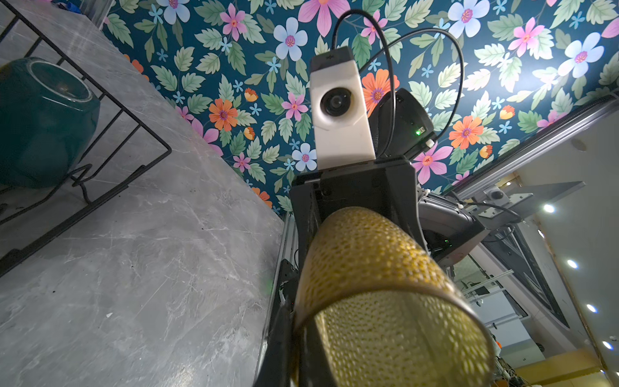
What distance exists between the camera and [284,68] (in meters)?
0.585

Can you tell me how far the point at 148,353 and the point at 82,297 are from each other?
0.098 metres

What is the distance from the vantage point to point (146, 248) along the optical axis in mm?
332

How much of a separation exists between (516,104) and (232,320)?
0.854m

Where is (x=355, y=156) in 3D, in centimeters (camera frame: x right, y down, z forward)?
(4.7, -2.9, 17.2)

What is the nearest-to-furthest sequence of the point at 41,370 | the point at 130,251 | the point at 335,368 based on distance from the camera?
the point at 335,368, the point at 41,370, the point at 130,251

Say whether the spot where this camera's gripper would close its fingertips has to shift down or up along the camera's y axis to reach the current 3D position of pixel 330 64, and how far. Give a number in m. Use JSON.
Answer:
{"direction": "up", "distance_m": 0.131}

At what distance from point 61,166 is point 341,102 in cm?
31.3

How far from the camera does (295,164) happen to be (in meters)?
0.706

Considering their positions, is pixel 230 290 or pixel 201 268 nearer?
pixel 201 268

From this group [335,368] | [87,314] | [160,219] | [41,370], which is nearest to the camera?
[335,368]

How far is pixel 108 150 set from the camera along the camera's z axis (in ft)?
1.218

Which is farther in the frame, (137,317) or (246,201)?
(246,201)

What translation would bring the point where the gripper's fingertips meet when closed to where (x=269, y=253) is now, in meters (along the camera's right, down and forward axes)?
(-0.071, 0.090, 0.473)

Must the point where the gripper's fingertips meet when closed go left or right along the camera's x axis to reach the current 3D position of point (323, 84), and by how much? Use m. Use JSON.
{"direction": "right", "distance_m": 0.018}

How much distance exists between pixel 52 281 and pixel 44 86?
0.189m

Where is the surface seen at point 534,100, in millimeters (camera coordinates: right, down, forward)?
(633, -238, 577)

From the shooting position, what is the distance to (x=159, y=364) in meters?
0.268

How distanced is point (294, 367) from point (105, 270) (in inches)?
12.96

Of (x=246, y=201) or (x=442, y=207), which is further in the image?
(x=246, y=201)

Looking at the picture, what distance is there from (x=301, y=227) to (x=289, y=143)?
1.820 ft

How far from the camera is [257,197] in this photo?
2.207 feet

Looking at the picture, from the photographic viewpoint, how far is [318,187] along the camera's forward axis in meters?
0.176

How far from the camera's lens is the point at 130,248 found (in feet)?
1.032

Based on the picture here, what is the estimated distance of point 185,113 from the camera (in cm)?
65.6

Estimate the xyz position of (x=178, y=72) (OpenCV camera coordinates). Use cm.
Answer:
(-33.4, -32.5, 60.8)

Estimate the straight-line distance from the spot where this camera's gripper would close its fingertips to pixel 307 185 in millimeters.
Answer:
99
